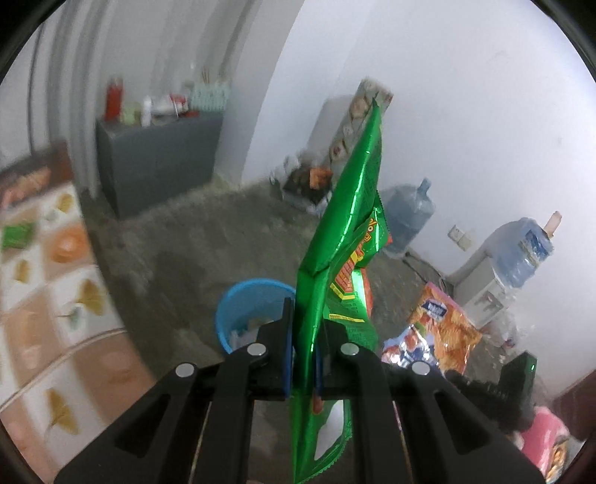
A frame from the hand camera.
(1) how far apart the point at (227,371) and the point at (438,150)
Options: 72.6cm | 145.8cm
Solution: 145.8cm
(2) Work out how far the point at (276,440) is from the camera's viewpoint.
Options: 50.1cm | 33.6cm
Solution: 50.1cm
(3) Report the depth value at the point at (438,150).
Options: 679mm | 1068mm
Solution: 1068mm
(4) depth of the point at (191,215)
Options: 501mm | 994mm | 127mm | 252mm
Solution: 994mm
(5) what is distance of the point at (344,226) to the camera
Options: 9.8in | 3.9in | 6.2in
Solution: 3.9in
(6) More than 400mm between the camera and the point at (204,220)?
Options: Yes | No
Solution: Yes
